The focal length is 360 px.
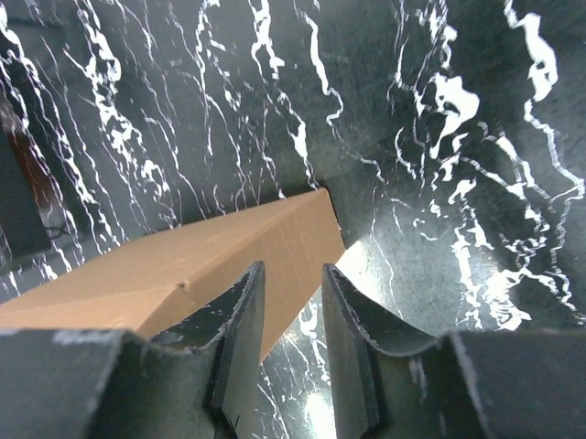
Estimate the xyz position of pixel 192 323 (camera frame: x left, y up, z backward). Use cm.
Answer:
(2.5, -2.4, -8.5)

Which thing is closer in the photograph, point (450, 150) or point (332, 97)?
point (450, 150)

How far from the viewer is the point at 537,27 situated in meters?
0.222

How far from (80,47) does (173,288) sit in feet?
1.233

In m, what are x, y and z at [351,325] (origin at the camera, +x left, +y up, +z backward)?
(-0.012, -0.023, -0.082)

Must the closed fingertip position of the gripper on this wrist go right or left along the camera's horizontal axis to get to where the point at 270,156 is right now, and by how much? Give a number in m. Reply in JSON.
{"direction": "left", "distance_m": 0.022}

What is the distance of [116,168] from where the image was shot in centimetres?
42.4

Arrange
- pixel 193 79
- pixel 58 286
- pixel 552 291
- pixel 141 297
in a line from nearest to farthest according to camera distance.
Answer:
pixel 141 297 < pixel 552 291 < pixel 58 286 < pixel 193 79

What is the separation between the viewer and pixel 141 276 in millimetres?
209

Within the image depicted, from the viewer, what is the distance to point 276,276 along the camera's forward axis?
0.227 meters

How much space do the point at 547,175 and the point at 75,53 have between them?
1.566 feet

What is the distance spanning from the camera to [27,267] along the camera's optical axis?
1.907 feet

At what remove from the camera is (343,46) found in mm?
275

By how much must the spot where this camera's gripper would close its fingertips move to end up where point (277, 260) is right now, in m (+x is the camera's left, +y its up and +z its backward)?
(0.010, -0.004, -0.082)

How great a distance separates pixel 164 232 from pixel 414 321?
0.274 m

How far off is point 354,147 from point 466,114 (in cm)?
8.5

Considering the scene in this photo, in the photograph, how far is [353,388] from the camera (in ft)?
0.222

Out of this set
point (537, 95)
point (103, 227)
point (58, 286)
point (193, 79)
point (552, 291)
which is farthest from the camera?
point (103, 227)

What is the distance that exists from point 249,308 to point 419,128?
0.221 meters

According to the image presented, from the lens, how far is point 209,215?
0.381m

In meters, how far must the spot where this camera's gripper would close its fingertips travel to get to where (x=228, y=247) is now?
0.065

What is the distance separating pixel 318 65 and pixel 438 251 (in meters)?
0.179

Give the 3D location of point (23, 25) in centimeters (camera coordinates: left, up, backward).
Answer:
(32.7, 23.8, -42.6)

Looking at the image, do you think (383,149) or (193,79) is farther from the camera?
(193,79)

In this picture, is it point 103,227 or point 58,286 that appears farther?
point 103,227

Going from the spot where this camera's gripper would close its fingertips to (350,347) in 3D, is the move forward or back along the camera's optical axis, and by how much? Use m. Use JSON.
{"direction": "back", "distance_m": 0.077}

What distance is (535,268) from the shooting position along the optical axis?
0.260 m
